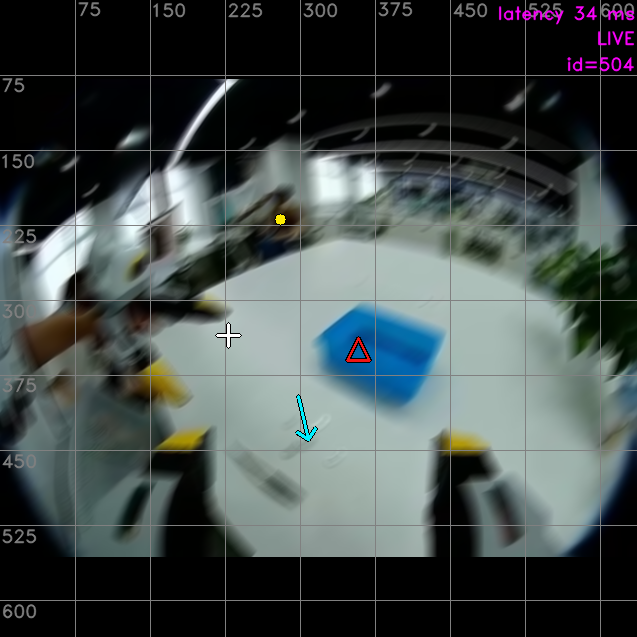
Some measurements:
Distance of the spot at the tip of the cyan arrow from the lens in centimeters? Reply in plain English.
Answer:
24.5 cm from the camera.
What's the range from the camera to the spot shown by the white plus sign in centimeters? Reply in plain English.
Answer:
Roughly 44.4 cm from the viewpoint.
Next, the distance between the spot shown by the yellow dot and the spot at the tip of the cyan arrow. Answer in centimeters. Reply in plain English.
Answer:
It comes to 217.9 cm.
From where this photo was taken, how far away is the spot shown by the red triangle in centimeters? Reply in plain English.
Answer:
36.7 cm from the camera.
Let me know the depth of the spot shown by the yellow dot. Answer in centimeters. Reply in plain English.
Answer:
194.5 cm from the camera.
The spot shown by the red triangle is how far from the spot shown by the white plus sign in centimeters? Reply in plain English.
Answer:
About 28.7 cm apart.
